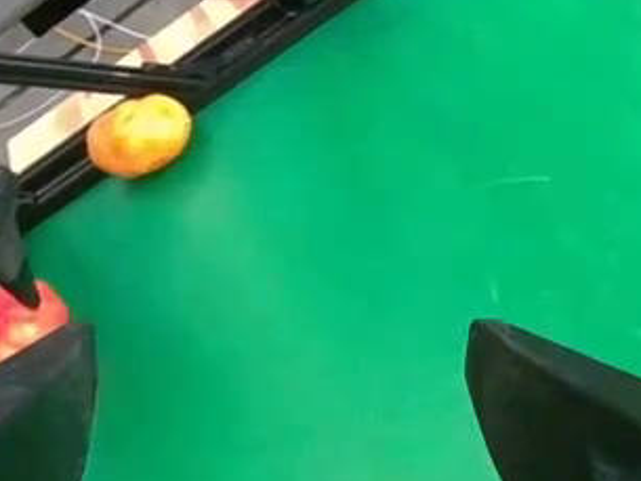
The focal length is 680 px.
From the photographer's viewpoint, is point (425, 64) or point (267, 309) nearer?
point (267, 309)

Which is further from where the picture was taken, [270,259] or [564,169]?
[270,259]

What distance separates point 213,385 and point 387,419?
0.124m

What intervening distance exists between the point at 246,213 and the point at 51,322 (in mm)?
170

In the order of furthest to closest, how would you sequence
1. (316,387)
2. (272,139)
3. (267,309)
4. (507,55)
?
(272,139), (507,55), (267,309), (316,387)

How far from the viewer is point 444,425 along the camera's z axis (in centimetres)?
37.3

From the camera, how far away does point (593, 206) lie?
0.416m

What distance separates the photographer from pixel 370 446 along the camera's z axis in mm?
382

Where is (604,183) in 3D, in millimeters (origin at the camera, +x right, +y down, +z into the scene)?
(164, -33, 423)

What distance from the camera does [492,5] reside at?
0.562m

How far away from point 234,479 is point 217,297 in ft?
0.457

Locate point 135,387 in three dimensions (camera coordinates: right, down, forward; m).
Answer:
(-0.133, 0.105, 0.476)

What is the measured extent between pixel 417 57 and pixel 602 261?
243 millimetres

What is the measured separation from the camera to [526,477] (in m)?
0.095

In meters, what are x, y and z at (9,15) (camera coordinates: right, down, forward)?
(-0.421, -0.305, 0.871)

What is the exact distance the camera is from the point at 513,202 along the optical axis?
0.441 m

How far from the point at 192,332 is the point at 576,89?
12.14 inches

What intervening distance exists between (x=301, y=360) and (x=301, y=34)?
0.346 m

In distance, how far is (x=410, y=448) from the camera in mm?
372

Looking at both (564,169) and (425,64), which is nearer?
(564,169)

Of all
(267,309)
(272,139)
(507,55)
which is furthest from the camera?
(272,139)

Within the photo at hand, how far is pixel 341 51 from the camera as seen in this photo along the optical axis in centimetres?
61.0

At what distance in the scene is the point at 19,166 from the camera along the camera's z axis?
0.721 metres
